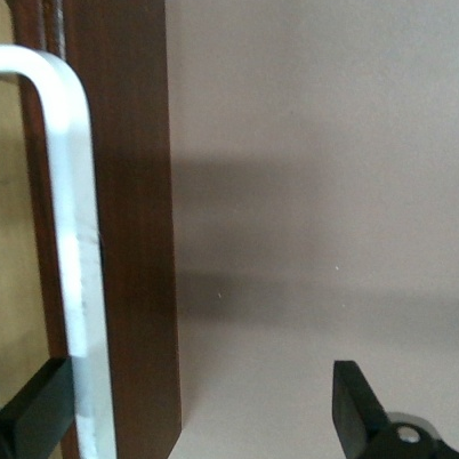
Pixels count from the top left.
- In the end effector's frame, what displacement reaches the white handle? Answer in metres.
- 0.039 metres to the left, 0.104 metres up, 0.031 metres back.
